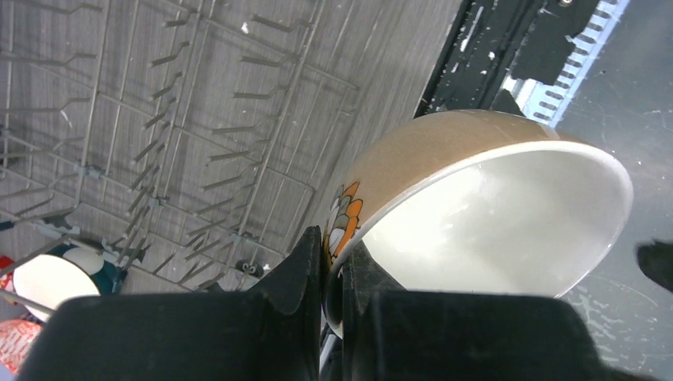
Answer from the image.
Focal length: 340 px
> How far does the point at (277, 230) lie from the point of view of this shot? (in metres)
about 0.423 metres
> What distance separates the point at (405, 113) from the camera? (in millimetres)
about 358 millimetres
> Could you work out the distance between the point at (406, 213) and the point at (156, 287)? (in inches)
about 17.2 inches
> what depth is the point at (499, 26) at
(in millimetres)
about 319 millimetres
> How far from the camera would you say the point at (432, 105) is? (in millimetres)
about 352 millimetres
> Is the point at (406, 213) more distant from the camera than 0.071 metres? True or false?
true
